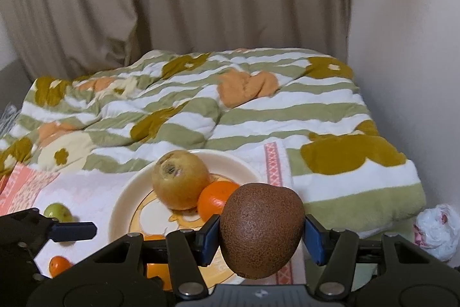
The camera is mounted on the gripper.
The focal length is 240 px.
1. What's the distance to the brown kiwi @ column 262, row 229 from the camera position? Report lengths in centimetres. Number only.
11.5
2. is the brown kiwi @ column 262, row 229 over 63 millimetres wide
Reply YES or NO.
NO
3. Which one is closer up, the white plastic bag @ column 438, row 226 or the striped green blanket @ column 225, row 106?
white plastic bag
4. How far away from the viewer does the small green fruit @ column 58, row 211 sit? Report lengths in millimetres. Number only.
236
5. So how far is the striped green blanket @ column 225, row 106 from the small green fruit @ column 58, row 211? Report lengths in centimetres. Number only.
60.1
